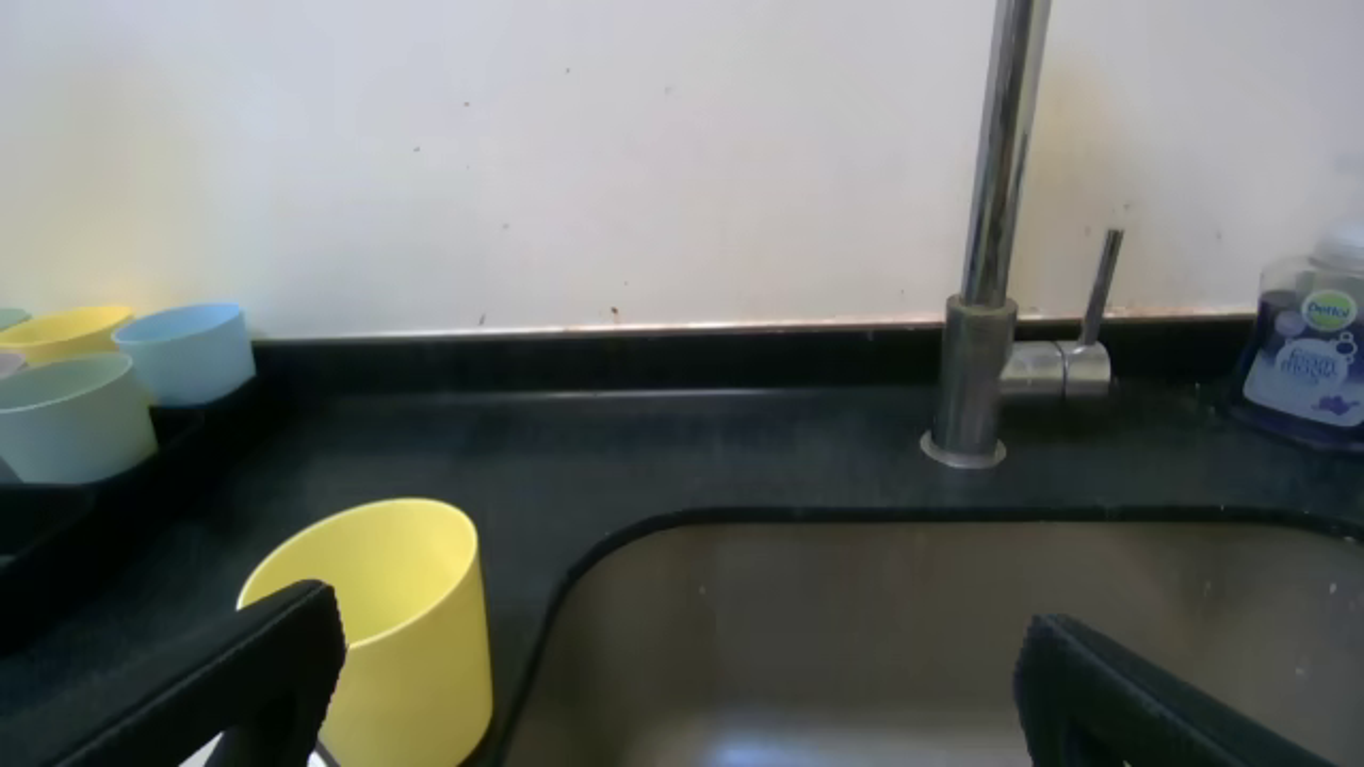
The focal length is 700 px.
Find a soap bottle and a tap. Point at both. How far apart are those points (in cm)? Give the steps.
Soap bottle: at (1301, 371), depth ≈ 38.9 cm
Tap: at (992, 365), depth ≈ 37.2 cm
Offset across the image ≈ 18.3 cm
Depth offset = 38.9 − 37.2 = 1.7 cm
Total distance = √(offset across the image² + depth offset²) = √(18.3² + 1.7²) = 18.4 cm
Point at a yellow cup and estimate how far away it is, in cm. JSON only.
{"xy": [391, 550], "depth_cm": 26.1}
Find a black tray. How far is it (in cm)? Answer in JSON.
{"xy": [73, 525], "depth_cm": 34.0}
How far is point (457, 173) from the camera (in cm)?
46.2
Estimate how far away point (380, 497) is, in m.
0.41
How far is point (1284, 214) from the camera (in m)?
0.43
